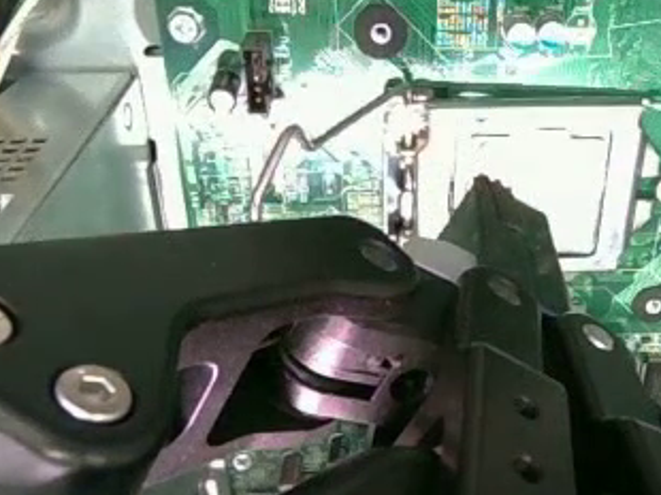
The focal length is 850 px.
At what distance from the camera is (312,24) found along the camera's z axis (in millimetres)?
194

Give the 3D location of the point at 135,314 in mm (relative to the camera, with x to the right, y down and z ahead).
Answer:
(-19, 7, 85)

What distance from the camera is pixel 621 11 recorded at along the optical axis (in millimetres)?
187

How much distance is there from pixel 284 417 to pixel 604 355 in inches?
1.84

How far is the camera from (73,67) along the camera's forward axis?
0.696 ft

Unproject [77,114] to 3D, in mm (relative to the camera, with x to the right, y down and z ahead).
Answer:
(-54, -28, 190)

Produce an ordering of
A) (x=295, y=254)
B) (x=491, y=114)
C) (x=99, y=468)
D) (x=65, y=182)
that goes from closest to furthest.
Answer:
(x=99, y=468) < (x=295, y=254) < (x=65, y=182) < (x=491, y=114)

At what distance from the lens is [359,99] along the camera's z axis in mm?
203

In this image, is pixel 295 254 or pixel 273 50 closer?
pixel 295 254

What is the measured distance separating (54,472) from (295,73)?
14.5 cm

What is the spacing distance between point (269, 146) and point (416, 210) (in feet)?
0.129

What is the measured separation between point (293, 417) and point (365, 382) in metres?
0.011

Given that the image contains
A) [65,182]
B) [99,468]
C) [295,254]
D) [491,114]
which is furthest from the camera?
[491,114]

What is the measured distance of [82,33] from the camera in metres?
0.208

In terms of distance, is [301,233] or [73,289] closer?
[73,289]

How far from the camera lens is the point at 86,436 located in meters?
0.070

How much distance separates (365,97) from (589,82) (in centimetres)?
5.3

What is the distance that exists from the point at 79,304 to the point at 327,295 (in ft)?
0.102

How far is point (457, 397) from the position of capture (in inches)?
3.68

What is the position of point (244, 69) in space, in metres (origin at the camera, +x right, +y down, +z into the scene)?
(-0.019, -0.041, 0.200)

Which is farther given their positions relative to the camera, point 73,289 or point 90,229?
point 90,229

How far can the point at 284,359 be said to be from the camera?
0.113 m

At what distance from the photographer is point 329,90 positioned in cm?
20.2
